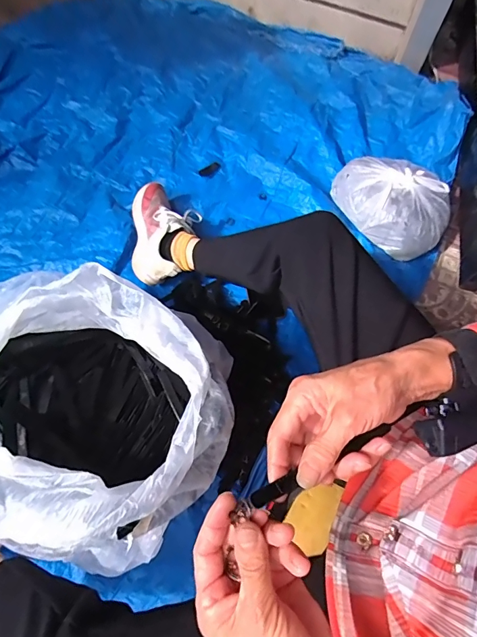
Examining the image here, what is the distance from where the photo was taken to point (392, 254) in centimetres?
91.1

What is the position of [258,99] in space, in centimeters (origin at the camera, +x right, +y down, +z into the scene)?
(5.5, -60.6, 109.6)

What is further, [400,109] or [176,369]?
[400,109]

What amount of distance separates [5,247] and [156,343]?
2.218 feet

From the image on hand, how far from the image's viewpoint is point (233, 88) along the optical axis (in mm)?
1133

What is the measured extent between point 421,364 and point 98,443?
13.96 inches

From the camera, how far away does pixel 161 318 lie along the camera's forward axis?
1.528ft

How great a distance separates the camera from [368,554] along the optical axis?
0.320m

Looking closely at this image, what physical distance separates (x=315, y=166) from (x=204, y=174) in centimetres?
28.8

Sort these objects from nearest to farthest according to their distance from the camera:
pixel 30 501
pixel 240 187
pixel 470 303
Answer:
1. pixel 30 501
2. pixel 470 303
3. pixel 240 187

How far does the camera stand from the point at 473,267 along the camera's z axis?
2.670 ft

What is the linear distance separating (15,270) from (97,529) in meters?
0.745

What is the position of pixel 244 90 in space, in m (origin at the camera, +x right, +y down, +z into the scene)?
(0.018, -0.644, 1.123)

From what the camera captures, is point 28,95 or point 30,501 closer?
point 30,501

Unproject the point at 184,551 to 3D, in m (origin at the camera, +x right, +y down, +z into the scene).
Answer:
(-0.097, 0.414, 0.704)

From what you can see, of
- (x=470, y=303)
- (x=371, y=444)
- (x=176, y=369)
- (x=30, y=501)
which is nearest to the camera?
(x=371, y=444)

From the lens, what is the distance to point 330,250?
1.799ft

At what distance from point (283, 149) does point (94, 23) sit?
64.1 cm

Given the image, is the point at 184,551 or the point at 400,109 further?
the point at 400,109

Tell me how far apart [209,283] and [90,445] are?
1.636ft

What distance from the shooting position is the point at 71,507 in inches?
14.32

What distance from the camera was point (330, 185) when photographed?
3.283ft

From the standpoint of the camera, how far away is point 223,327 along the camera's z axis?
0.746 meters
